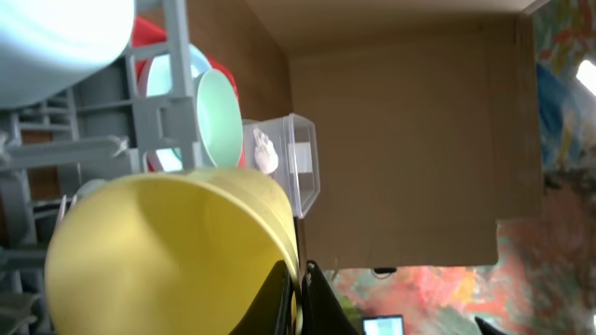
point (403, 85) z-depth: 98.3 cm.
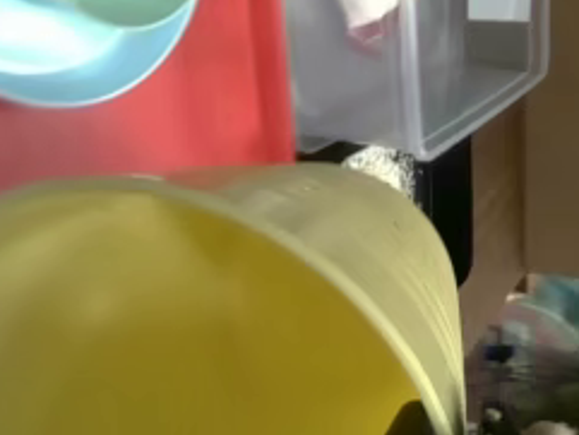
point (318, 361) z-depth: 14.5 cm.
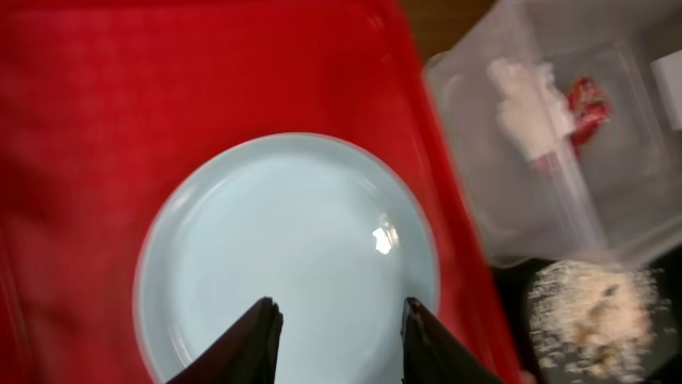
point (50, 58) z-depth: 19.5 cm.
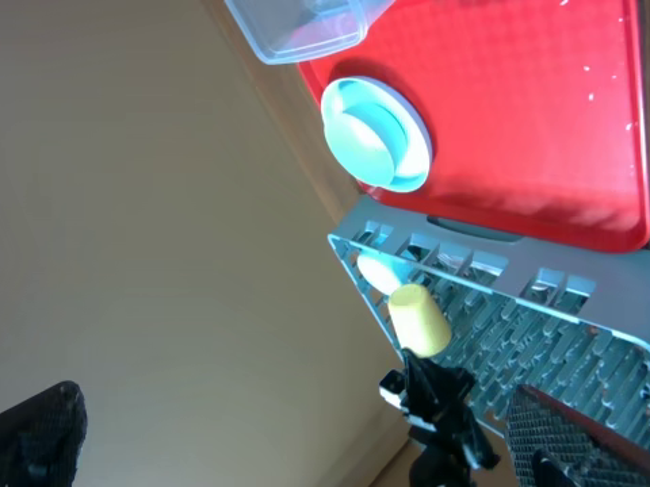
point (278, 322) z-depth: 92.0 cm.
